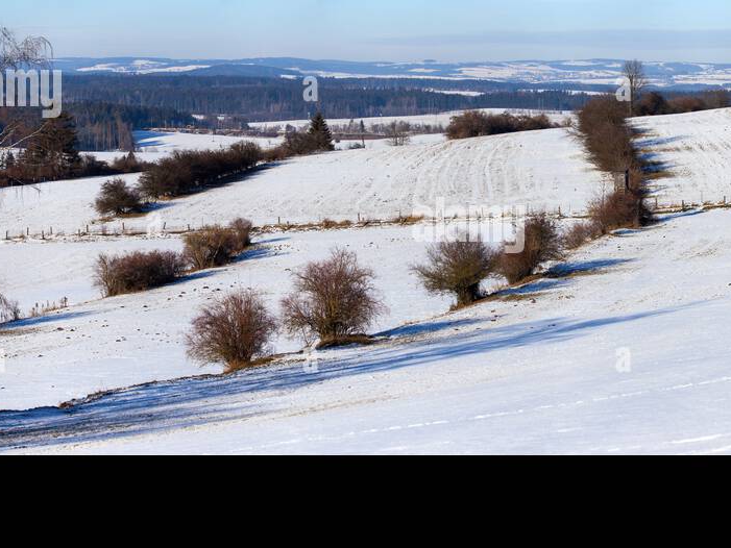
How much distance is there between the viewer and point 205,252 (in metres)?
43.1

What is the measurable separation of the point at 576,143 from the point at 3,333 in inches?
2047

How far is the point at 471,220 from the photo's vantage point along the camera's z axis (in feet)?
163

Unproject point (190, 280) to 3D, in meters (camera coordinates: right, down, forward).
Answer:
(-6.74, 0.26, 39.96)

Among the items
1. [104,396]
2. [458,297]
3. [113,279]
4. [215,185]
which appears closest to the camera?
[104,396]

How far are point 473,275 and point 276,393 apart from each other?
516 inches

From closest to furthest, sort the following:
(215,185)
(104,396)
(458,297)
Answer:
(104,396) → (458,297) → (215,185)

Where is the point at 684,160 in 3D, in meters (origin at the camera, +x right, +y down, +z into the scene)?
(21.02, -7.48, 64.69)

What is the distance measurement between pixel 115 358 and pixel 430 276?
32.7ft

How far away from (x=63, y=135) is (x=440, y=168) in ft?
161

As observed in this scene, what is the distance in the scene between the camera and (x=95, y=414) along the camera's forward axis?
60.0 ft

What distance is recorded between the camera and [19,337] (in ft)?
101

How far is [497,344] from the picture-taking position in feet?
74.9

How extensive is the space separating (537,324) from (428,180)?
40.7m

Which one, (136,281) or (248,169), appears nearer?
(136,281)

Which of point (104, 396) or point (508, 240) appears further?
point (508, 240)

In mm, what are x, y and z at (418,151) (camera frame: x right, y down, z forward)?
(4233, -9689, 79546)

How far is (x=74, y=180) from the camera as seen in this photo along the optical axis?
74565mm

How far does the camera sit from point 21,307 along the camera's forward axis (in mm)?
37705

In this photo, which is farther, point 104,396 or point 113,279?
point 113,279

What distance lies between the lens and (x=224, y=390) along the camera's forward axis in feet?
66.2

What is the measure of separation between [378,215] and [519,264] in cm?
2254

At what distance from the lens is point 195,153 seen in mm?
72850
